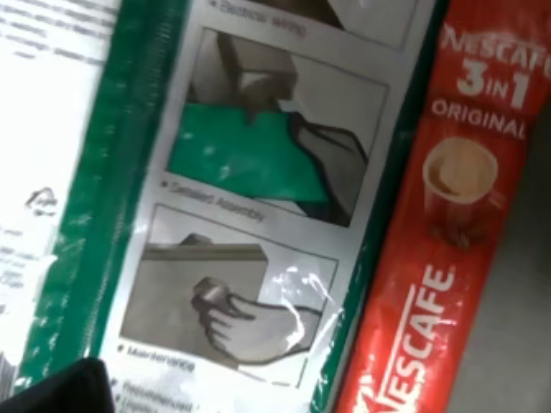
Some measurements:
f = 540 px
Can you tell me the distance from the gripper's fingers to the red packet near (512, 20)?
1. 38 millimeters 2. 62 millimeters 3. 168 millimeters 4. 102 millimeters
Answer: 4.
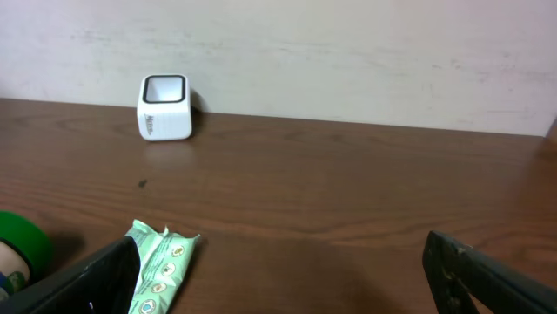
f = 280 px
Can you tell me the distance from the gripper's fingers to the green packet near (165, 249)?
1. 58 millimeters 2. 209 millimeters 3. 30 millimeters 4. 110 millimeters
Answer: 2.
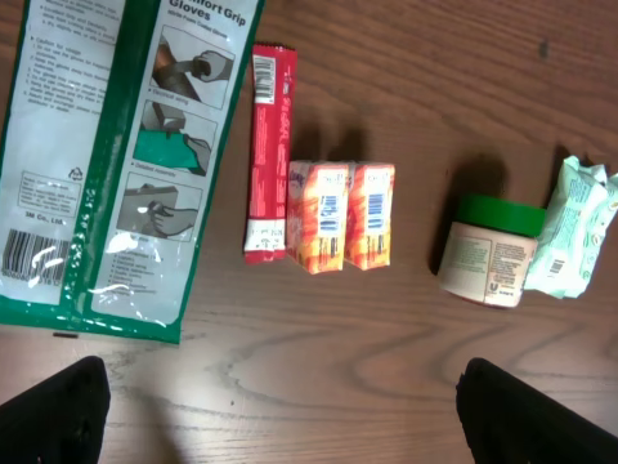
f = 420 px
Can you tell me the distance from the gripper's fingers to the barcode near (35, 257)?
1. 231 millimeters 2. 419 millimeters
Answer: 1.
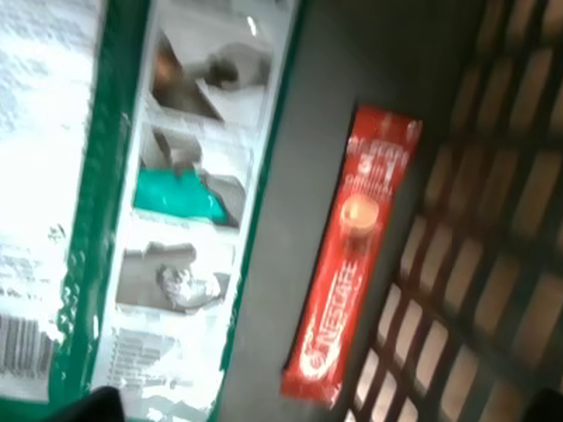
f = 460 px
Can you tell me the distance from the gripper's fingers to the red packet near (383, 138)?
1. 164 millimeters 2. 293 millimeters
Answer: 1.
